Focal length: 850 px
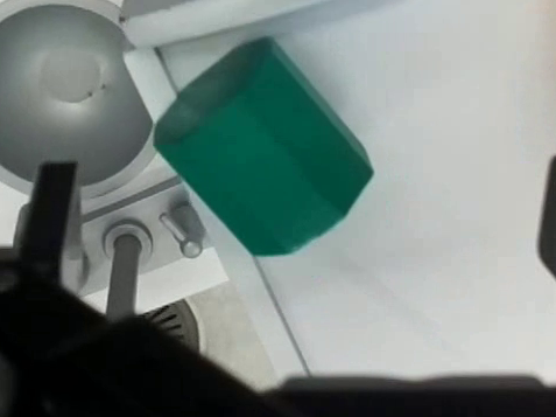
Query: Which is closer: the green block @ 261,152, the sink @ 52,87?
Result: the green block
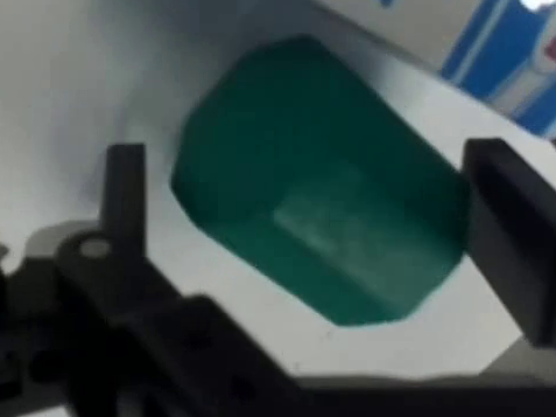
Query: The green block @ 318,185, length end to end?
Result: 5.5 cm
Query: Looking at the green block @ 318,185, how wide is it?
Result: 3.8 cm
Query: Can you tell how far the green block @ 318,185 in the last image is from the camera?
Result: 14.5 cm
